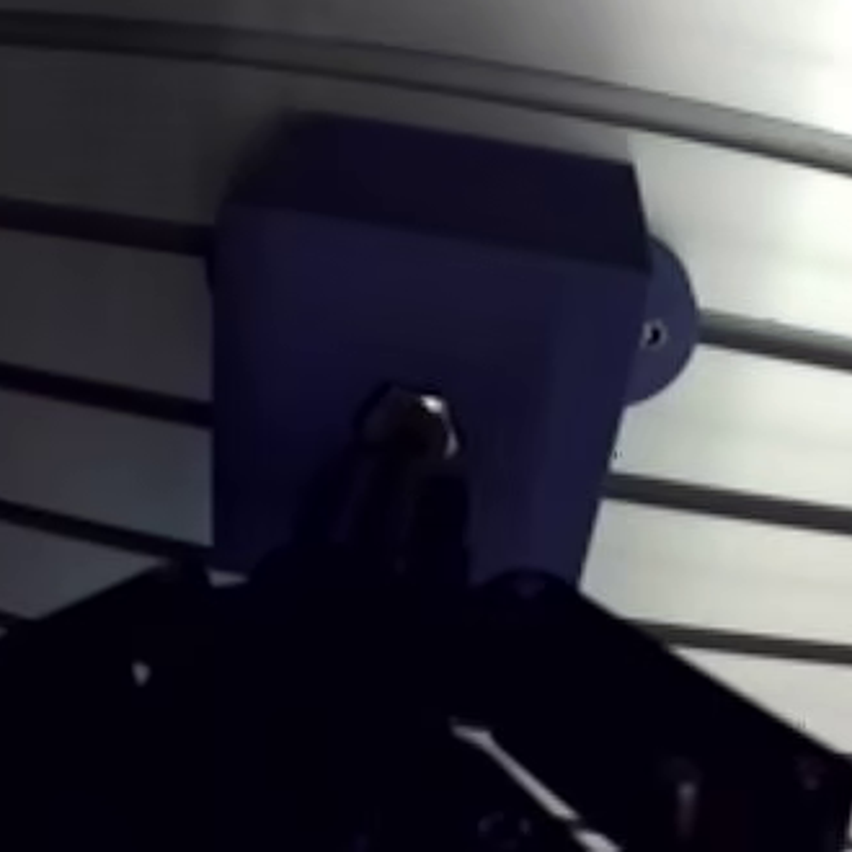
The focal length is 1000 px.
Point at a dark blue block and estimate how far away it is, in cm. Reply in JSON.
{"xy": [432, 254], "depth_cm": 16.1}
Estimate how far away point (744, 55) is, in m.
0.211
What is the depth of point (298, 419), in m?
0.175
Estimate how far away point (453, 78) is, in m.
0.219
